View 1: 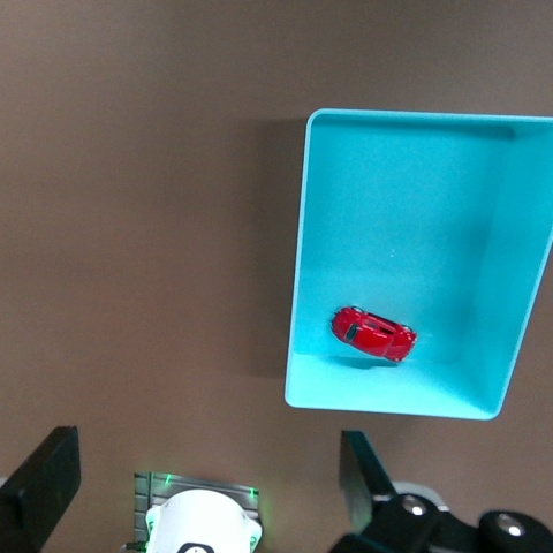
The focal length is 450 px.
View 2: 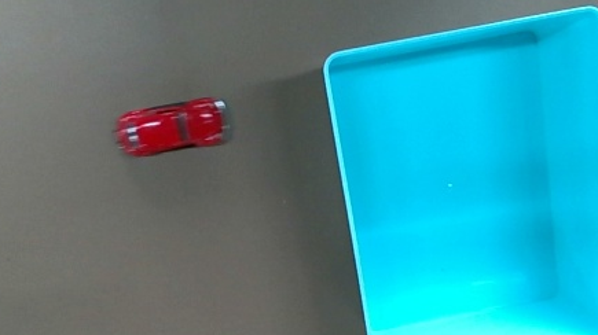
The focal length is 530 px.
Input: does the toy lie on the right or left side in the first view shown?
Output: Right
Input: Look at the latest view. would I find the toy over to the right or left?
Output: Left
